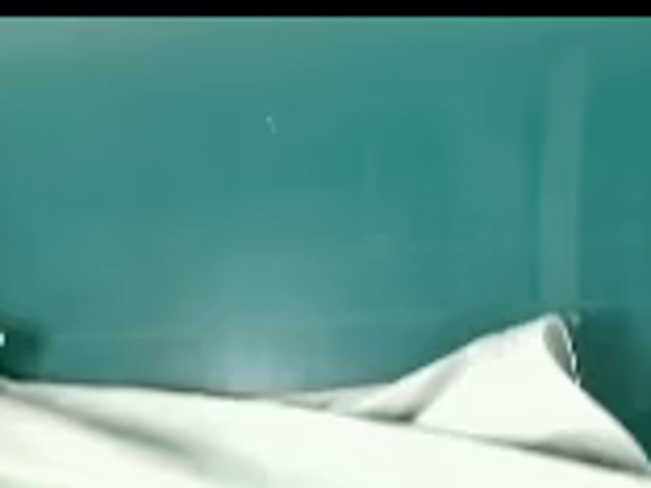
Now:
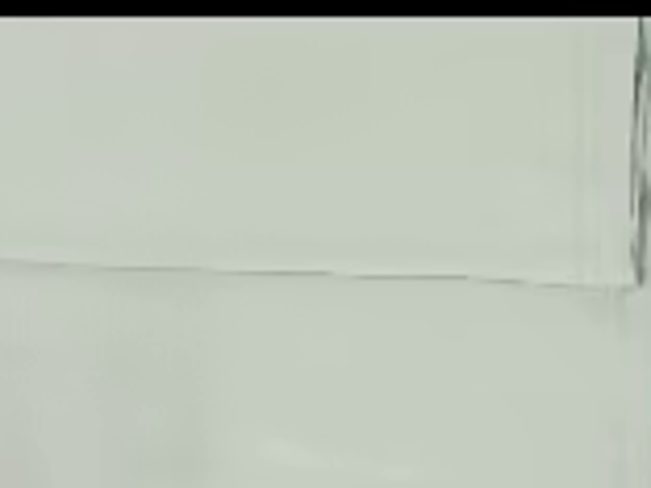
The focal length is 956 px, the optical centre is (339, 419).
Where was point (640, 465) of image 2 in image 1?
out of view
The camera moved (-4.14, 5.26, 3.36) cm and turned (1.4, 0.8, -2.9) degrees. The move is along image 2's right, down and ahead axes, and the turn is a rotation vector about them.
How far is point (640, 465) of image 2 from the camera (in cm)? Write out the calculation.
Match in image 1: out of view, so can't triangulate
Depth ~ 36.3 cm
